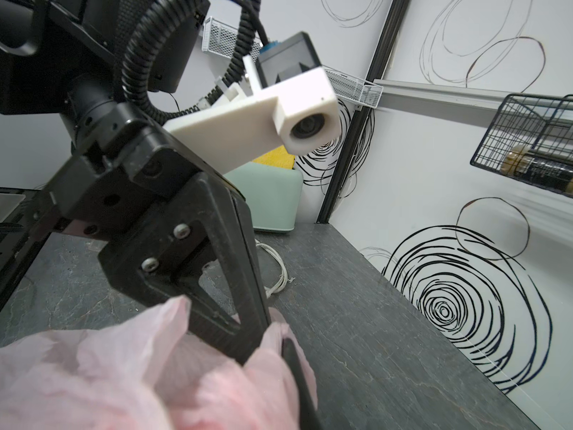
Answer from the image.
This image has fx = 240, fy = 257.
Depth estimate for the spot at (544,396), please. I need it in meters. 0.411 m, roughly.
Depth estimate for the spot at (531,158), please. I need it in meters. 0.306 m, roughly.
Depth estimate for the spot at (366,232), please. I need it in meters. 0.747 m, roughly.
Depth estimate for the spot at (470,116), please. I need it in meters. 0.525 m, roughly.
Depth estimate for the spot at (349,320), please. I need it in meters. 0.458 m, roughly.
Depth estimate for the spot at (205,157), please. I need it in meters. 0.131 m, roughly.
